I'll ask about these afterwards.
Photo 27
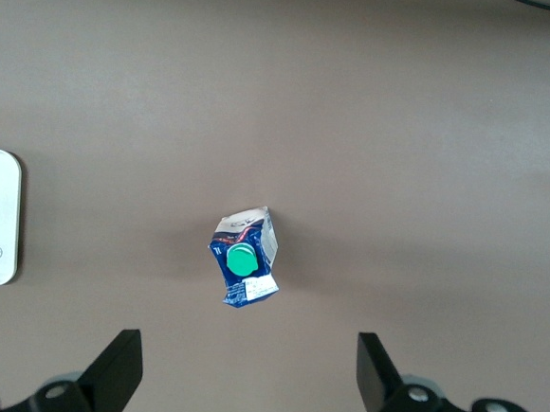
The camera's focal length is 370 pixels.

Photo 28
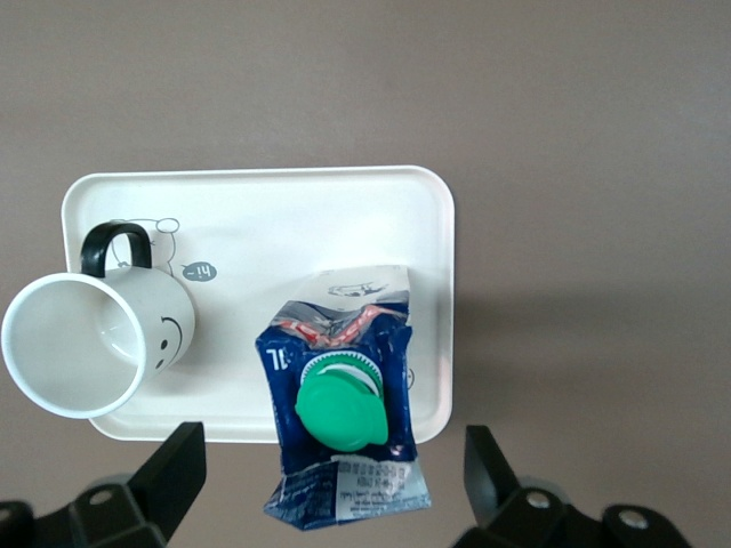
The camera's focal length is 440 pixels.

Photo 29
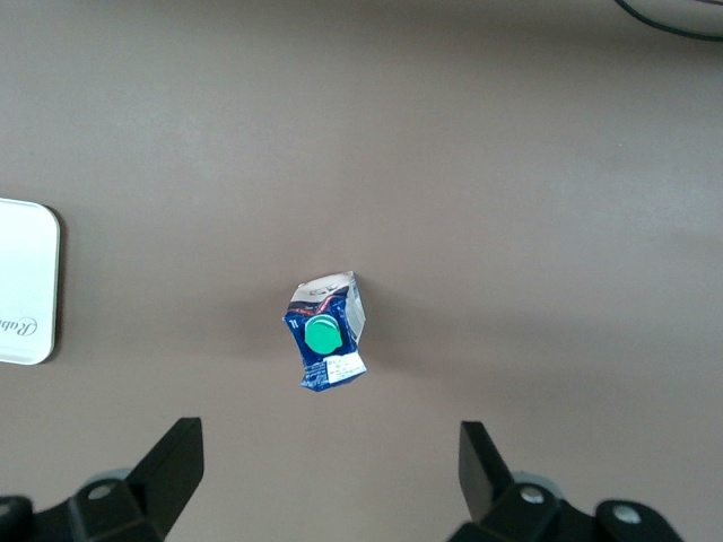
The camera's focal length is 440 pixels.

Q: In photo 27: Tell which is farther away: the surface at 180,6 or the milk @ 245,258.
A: The surface at 180,6.
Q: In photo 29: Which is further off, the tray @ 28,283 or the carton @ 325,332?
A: It's the tray.
